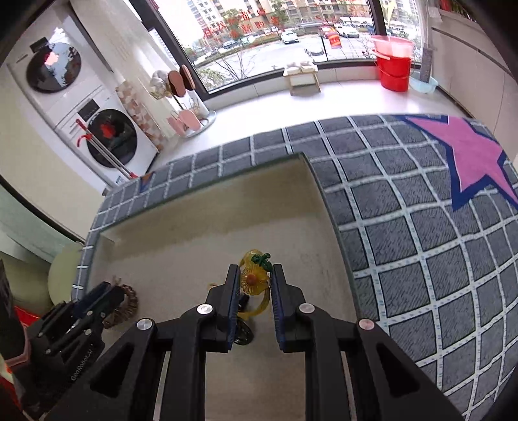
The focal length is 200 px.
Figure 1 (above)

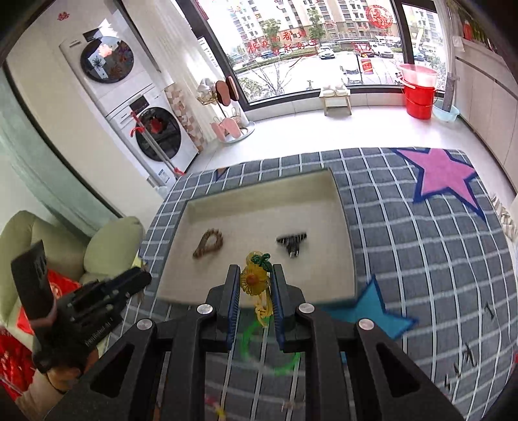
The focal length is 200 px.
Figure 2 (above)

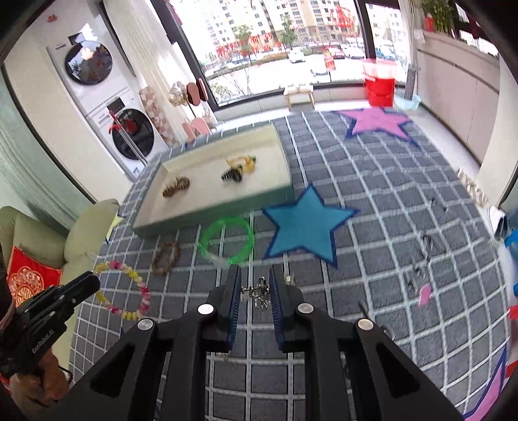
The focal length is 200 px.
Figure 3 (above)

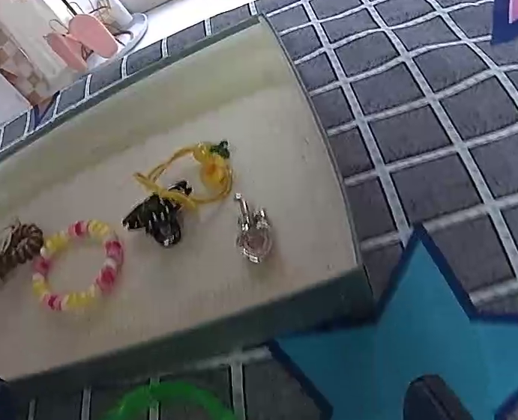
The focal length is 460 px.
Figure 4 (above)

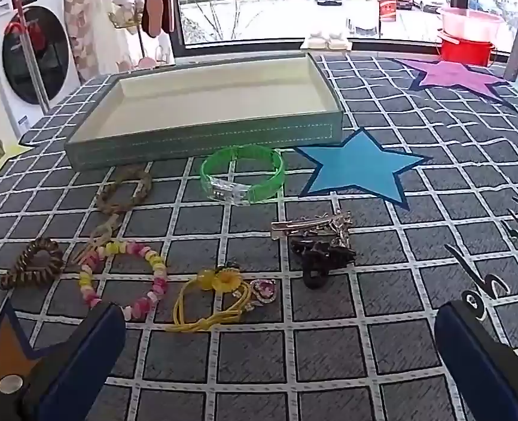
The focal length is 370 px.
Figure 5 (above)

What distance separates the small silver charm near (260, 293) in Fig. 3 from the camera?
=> approx. 4.9 inches
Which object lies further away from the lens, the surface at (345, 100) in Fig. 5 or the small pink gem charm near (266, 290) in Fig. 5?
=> the surface at (345, 100) in Fig. 5
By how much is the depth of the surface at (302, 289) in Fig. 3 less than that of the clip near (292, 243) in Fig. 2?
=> 2.6 inches
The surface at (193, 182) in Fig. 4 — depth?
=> approx. 10.6 inches
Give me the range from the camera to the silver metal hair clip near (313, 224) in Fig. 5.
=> approx. 10.2 inches
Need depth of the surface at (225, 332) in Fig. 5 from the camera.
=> approx. 8.1 inches
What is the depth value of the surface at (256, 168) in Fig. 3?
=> approx. 13.7 inches
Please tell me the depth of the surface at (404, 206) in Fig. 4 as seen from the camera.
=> approx. 8.2 inches
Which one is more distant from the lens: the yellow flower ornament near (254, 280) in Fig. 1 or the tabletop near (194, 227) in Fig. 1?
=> the tabletop
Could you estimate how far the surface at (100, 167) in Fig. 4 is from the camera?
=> approx. 12.6 inches
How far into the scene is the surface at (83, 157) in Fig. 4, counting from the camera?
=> approx. 13.2 inches
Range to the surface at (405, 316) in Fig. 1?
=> approx. 3.7 inches
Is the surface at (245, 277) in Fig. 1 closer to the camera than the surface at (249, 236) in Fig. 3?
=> yes
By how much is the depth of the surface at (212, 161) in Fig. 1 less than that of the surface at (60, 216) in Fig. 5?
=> 2.3 inches
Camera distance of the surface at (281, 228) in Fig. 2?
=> approx. 12.0 inches
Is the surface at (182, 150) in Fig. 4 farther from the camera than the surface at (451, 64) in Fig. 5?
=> no
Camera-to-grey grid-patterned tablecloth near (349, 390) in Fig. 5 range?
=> approx. 6.7 inches
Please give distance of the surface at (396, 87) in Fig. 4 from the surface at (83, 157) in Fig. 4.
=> approx. 9.1 inches
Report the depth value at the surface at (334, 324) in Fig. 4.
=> approx. 7.4 inches
